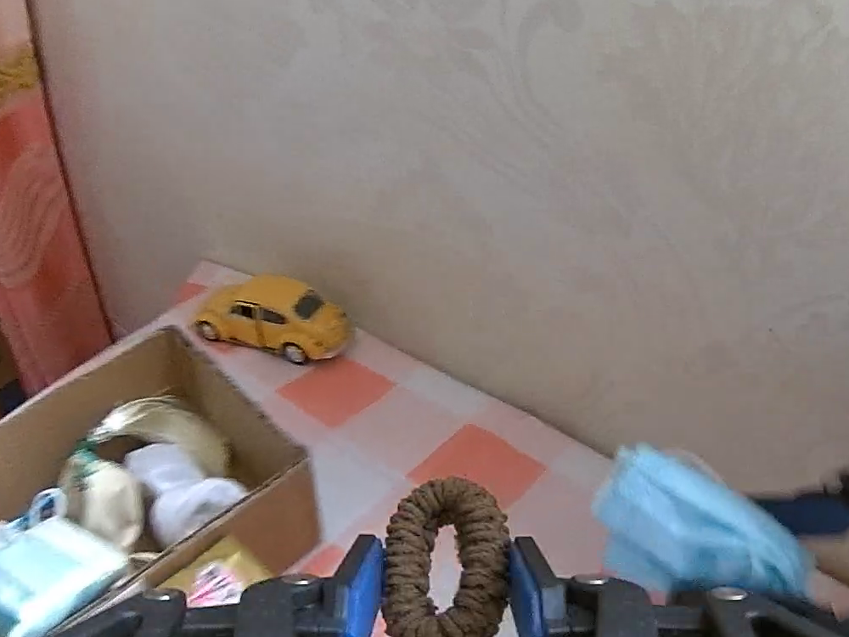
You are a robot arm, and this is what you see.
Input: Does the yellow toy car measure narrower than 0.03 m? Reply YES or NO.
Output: NO
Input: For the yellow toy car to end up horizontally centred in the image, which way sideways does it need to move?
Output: Right
